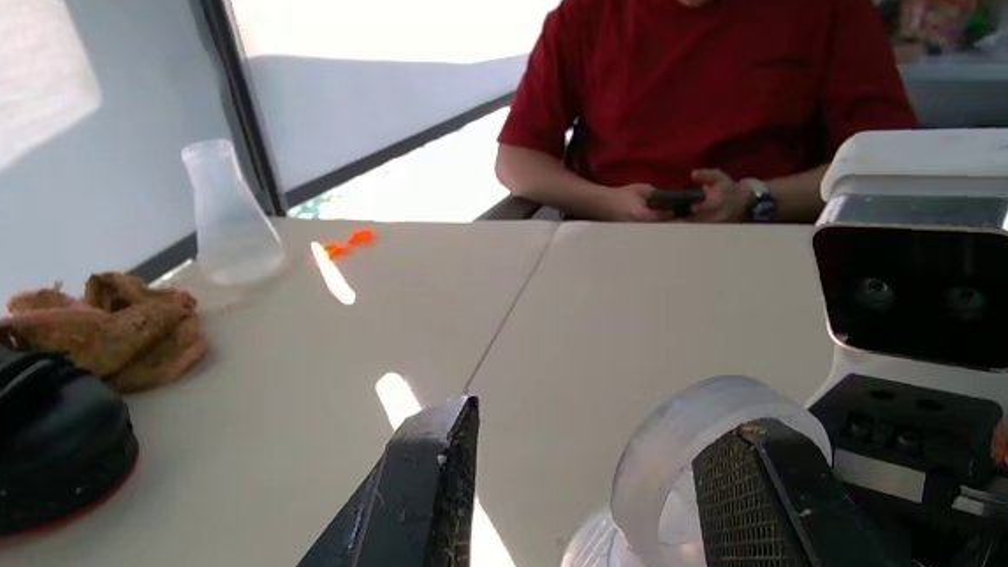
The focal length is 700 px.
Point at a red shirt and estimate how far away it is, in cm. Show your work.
Location: (709, 62)
Edge pixels: (515, 93), (889, 45)
Size in pixels = √((889 - 515)² + (93 - 45)²) = 377 px
True size ≈ 54.4 cm
Depth = focal length × true size / size in pixels = 700 × 54.4 / 377 = 101.0 cm
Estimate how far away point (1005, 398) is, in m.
0.160
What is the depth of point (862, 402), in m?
0.165
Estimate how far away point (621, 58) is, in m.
1.031
